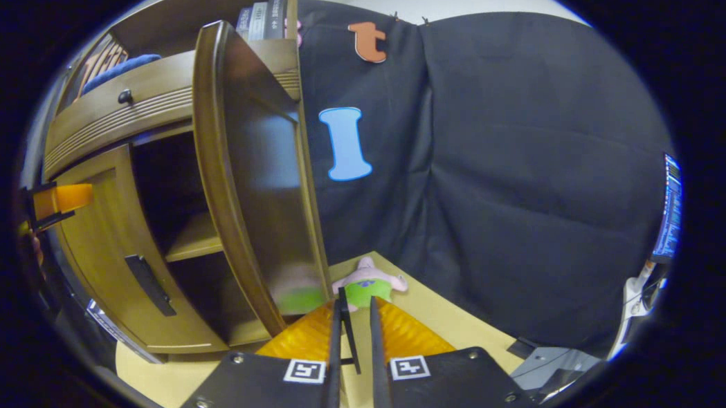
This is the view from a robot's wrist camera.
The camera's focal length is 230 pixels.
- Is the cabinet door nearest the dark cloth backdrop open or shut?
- Open
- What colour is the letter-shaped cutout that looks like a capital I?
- Light blue
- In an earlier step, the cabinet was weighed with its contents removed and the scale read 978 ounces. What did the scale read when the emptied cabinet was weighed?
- 978 ounces
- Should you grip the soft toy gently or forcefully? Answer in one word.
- Gently
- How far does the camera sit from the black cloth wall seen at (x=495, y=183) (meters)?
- 0.759 m
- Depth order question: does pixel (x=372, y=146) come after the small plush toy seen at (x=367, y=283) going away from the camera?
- yep
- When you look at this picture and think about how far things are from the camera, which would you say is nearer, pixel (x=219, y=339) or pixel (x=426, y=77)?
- pixel (x=219, y=339)
